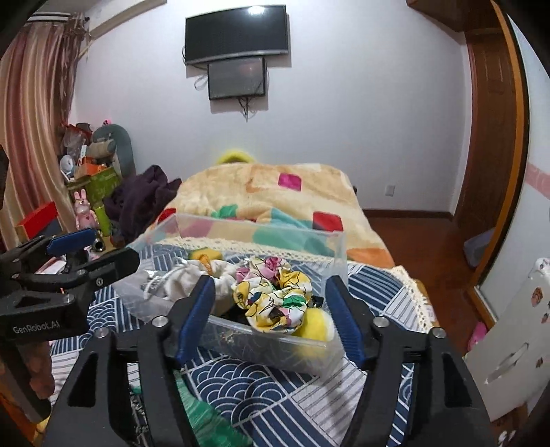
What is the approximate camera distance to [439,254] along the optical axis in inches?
48.34

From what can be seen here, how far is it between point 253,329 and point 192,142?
161.1 cm

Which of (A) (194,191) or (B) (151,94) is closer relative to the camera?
(A) (194,191)

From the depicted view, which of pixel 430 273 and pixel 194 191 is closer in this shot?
pixel 194 191

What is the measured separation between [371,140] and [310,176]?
0.989 metres

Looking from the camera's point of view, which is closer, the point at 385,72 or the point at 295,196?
the point at 295,196

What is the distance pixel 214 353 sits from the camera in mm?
192

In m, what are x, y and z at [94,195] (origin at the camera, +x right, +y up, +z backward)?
(-1.273, 0.239, -1.150)

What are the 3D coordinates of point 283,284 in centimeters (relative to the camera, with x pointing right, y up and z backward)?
(1.4, -5.0, -18.7)

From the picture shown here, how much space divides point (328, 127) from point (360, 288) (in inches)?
55.69

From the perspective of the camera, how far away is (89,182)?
3.648ft

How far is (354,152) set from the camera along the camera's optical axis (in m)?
1.459

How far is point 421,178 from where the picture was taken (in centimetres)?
150.9

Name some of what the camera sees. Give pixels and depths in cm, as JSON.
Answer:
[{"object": "yellow soft ball", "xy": [318, 327], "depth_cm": 15.8}]

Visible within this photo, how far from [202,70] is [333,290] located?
1668mm

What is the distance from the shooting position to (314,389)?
0.155m

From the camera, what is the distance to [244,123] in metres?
1.392

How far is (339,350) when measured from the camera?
0.423 ft
